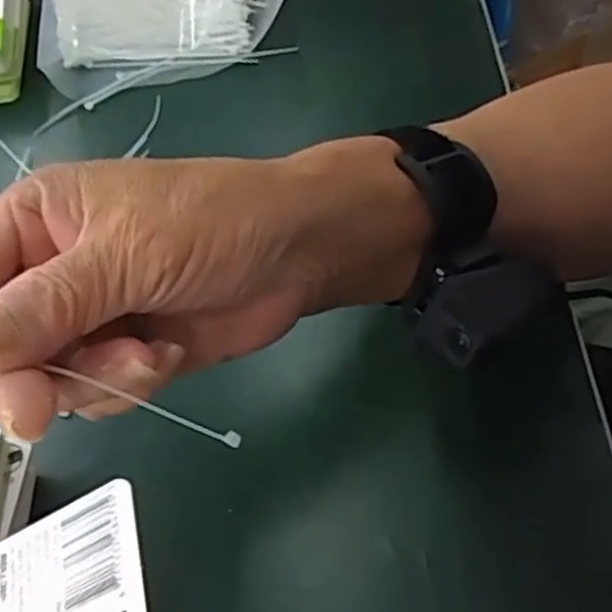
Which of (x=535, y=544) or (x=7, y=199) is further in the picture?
(x=535, y=544)

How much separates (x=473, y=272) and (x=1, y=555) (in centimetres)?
18.6

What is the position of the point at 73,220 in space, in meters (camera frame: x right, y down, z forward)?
(-0.074, -0.028, 0.235)

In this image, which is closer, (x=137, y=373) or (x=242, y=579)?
(x=137, y=373)

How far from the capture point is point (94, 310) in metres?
0.22

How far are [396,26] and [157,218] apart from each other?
310 millimetres

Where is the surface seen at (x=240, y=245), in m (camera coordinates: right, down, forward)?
(-0.021, -0.019, 0.235)

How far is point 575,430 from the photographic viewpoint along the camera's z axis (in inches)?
13.38

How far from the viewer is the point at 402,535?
0.33 meters

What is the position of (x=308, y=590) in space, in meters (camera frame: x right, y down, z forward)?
(0.000, 0.118, 0.317)

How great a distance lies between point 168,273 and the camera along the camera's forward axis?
22.3 cm

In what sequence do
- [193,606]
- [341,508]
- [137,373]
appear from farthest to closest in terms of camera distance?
1. [341,508]
2. [193,606]
3. [137,373]

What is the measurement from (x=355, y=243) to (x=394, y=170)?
3.3 cm

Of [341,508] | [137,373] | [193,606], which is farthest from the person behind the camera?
[341,508]

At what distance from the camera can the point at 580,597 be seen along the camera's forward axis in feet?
1.01

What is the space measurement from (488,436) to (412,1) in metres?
0.30

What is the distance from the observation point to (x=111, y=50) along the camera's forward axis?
478 millimetres

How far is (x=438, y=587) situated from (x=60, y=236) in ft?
0.68

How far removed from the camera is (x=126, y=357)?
221 millimetres

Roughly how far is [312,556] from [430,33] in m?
0.33

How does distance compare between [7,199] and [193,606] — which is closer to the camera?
[7,199]

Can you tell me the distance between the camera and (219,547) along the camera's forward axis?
0.32m

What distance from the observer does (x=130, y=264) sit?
8.61 inches
